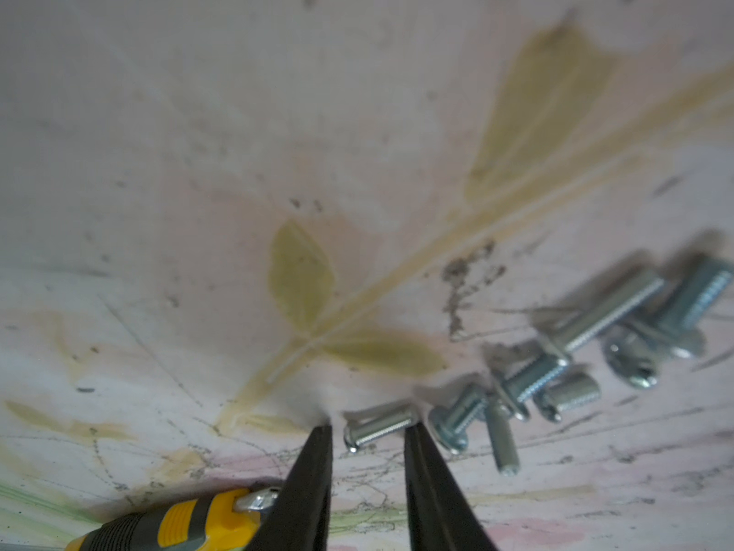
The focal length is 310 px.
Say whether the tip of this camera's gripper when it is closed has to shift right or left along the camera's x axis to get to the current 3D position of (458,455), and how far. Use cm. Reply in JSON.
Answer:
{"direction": "right", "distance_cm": 3.1}

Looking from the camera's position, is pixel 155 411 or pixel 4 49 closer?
pixel 4 49

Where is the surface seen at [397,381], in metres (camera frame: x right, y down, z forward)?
(0.008, 0.026, 0.080)

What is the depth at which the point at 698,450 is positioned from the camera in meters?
0.096

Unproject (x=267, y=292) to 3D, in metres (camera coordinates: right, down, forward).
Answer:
(-0.020, 0.003, 0.063)

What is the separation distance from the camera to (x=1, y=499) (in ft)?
0.557

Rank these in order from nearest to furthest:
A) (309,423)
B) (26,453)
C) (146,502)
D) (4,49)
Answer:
(4,49)
(309,423)
(26,453)
(146,502)

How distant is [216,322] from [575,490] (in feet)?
0.474

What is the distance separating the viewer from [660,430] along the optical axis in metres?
0.090

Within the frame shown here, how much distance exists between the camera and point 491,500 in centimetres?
13.4

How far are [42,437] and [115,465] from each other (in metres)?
0.027

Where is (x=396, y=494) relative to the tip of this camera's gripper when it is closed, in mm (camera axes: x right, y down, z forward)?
(12, 39, 38)

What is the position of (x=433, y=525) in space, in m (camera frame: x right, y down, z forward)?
(0.014, 0.048, 0.065)

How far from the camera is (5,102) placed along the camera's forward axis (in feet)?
0.139

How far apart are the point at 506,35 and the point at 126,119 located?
5.1cm

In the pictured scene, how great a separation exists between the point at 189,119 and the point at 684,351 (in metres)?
0.096

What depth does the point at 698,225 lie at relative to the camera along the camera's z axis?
0.160 ft

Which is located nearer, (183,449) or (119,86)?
(119,86)

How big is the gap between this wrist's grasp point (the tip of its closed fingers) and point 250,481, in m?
0.069

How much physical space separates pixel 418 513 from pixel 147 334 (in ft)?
0.257

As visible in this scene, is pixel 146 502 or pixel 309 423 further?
pixel 146 502

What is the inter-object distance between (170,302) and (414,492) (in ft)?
0.249

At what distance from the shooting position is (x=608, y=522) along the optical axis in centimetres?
14.4

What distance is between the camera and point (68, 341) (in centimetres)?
7.7

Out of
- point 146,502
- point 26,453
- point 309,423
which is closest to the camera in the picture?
point 309,423

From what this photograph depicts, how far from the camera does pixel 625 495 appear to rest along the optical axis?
0.122m

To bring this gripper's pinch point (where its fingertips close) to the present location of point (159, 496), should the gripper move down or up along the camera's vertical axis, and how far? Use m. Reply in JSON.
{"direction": "down", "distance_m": 0.051}
